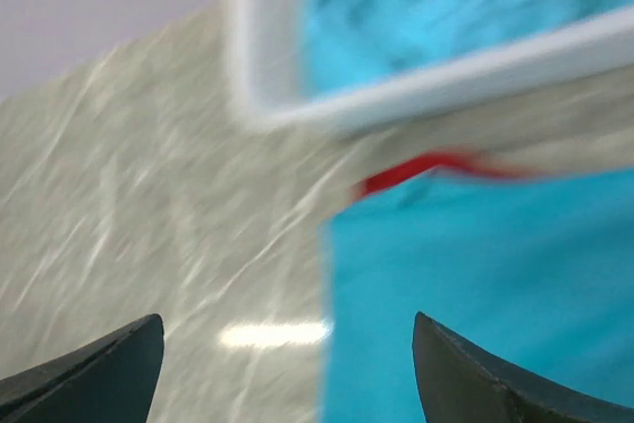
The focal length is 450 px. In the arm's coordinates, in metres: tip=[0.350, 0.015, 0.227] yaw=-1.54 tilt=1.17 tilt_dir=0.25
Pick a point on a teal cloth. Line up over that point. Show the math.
Teal cloth: pixel (538, 271)
Spot straight below the gripper: (388, 348)
Offset right in the image ≈ 0.079 m
Offset up in the image ≈ 0.037 m
Image right, in the arm's axes = (cos(yaw), sin(yaw)) = (cos(-1.54), sin(-1.54)) = (0.031, -1.000)
Image up, in the arm's axes = (-sin(yaw), cos(yaw)) = (1.000, 0.031)
Move = offset right × image right + offset up × image up = 0.079 × (0.031, -1.000) + 0.037 × (1.000, 0.031) = (0.039, -0.078) m
Target = tip + move = (0.350, 0.015) + (0.039, -0.078) = (0.389, -0.063) m
Distance to move = √(0.039² + (-0.078)²) = 0.087 m
Lined up to begin with (within 0.02 m)? 0.087 ≥ 0.02, so no
